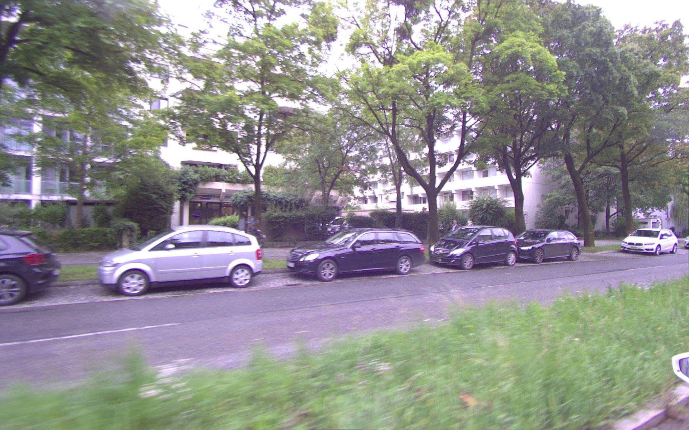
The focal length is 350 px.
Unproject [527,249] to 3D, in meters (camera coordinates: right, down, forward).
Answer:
(7.85, 1.34, 15.37)

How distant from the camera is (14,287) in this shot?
6972 millimetres

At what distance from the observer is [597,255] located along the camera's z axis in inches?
730

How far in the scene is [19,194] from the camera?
25.7 meters

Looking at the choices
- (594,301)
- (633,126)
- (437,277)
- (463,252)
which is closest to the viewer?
(594,301)

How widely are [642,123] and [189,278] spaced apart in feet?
89.3

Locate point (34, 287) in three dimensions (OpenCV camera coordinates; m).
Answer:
(-6.41, 1.39, 7.26)

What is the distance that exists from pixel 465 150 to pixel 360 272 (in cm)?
893

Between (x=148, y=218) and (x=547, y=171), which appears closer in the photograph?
(x=148, y=218)

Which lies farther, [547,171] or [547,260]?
[547,171]

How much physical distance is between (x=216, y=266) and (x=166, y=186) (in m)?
12.6

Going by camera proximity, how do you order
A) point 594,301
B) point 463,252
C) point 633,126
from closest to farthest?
point 594,301 < point 463,252 < point 633,126

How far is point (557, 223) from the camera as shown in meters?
39.1

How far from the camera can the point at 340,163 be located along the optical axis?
2159 centimetres

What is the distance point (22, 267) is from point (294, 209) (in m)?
14.6

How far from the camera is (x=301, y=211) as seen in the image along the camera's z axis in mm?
20520

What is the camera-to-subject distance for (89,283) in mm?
8734

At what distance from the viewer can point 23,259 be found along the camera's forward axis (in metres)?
7.07

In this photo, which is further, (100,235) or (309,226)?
(309,226)

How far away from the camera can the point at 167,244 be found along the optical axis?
8186mm

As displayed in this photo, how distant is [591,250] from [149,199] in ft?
85.0

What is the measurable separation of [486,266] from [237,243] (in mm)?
9713

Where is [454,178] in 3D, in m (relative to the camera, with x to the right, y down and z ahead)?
(14.73, -5.17, 48.73)
